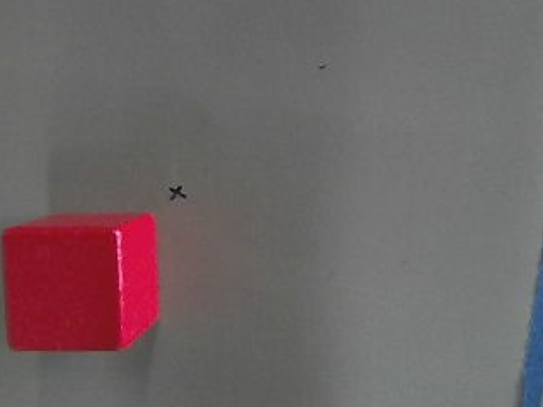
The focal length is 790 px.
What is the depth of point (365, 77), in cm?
34.1
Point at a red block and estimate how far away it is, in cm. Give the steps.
Pixel: (79, 268)
Edges: (5, 285), (156, 280)
Size in the image = √((156 − 5)² + (285 − 280)²) = 151 px
Actual size ≈ 6.3 cm
Distance = focal length × actual size / size in the image = 790 × 6.3 / 151 = 33.0 cm
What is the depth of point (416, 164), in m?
0.34
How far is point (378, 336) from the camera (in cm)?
34.7
